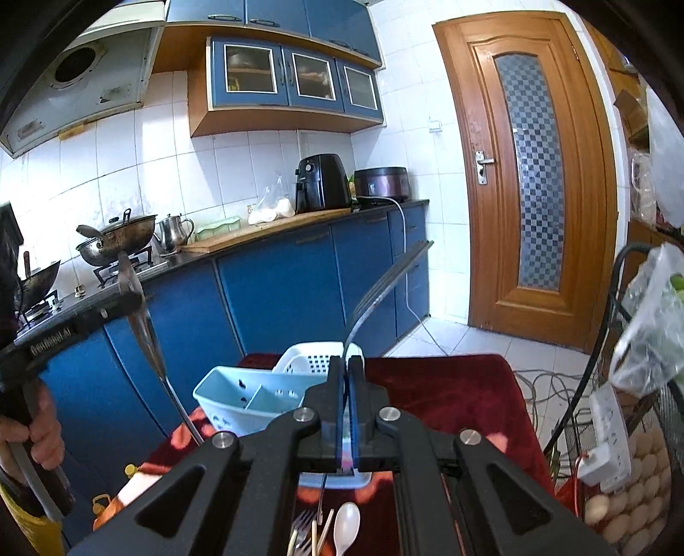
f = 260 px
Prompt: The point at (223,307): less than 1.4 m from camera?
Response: yes

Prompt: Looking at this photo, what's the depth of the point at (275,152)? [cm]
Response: 126 cm or so.

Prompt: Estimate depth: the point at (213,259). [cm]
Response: 69 cm or so.

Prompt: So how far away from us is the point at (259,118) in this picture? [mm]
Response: Looks like 975 mm.

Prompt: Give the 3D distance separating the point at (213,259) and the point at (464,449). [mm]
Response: Estimated: 763 mm.

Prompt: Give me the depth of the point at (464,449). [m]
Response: About 0.06 m.

